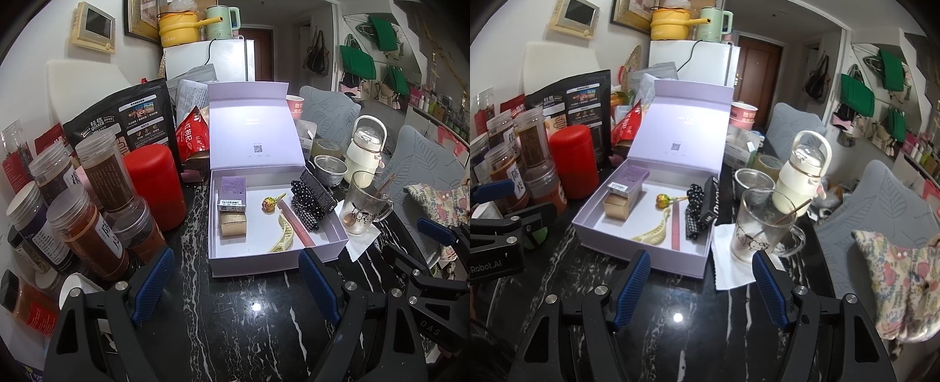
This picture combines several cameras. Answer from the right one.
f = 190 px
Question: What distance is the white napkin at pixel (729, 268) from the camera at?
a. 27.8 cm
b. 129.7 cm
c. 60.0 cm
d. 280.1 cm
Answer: a.

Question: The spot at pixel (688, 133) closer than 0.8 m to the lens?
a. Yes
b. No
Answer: a.

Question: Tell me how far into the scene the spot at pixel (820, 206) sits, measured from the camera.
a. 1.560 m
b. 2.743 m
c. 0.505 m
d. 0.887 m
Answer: a.

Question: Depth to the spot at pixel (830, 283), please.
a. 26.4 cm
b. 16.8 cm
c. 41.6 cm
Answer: a.

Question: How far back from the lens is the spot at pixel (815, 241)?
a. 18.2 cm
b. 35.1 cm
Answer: b.

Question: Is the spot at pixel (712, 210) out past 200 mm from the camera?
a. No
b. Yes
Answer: b.

